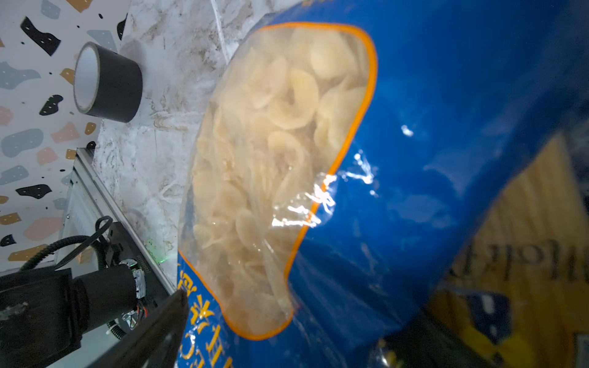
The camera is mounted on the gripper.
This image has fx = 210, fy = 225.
farther one between the spot at pixel (196, 355) and the spot at pixel (141, 241) - the spot at pixel (141, 241)
depth at the spot at pixel (183, 298) - 9.1 cm
front-most of the spot at pixel (45, 347), the spot at pixel (356, 17) - the spot at pixel (356, 17)
